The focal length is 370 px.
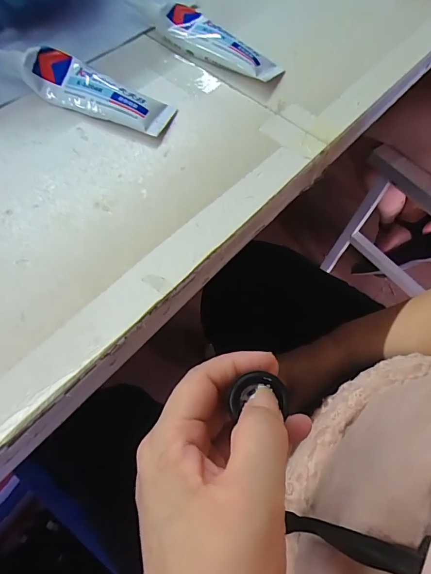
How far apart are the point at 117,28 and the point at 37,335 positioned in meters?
0.28

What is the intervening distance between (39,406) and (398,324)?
312 millimetres

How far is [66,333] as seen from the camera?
190 mm

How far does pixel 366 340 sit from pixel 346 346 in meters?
0.02

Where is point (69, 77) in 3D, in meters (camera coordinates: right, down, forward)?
(-0.105, -0.150, 0.262)

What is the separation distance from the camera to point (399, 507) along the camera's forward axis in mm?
203

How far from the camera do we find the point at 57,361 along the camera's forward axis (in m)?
0.18

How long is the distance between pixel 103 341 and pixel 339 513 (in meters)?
0.18

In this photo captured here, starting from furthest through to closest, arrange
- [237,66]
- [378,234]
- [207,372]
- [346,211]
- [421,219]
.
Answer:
1. [346,211]
2. [378,234]
3. [421,219]
4. [237,66]
5. [207,372]

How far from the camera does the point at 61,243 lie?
0.21 metres

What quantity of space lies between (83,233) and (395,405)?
247 millimetres

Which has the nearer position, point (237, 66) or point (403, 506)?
point (403, 506)

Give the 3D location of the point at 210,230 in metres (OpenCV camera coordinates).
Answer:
(-0.003, -0.035, 0.225)

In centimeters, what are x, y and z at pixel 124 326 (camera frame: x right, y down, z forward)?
(-4.8, 2.1, 19.5)

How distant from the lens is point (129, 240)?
0.717 feet

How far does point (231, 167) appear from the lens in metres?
0.25

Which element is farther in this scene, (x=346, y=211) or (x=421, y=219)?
(x=346, y=211)

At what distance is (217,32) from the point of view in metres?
0.30

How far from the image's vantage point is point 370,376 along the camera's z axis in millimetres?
314

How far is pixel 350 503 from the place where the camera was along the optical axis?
22.0cm

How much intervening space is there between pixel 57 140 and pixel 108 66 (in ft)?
0.29

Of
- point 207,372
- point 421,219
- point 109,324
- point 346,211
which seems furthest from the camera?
point 346,211
